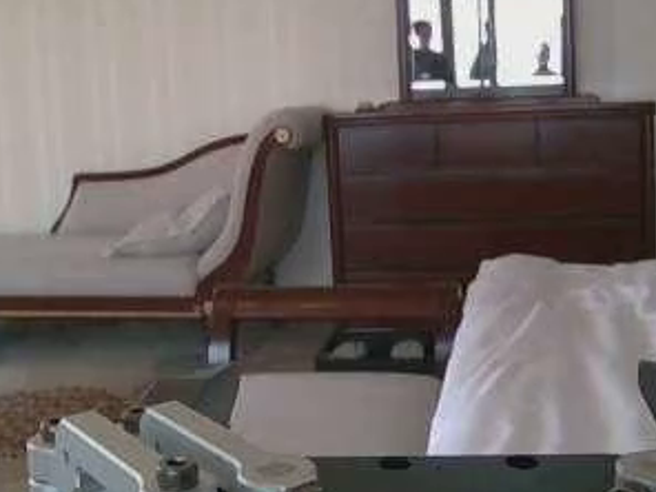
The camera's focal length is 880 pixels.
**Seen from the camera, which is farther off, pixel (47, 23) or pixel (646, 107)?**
Pixel (47, 23)

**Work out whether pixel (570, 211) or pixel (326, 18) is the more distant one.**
Pixel (326, 18)

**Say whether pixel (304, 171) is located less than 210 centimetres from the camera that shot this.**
No

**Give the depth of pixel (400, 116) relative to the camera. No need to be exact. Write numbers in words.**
Three hundred five centimetres

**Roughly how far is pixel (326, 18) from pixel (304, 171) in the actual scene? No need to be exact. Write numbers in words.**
Sixty-six centimetres

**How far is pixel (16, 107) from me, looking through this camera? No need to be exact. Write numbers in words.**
Three hundred seventy-nine centimetres

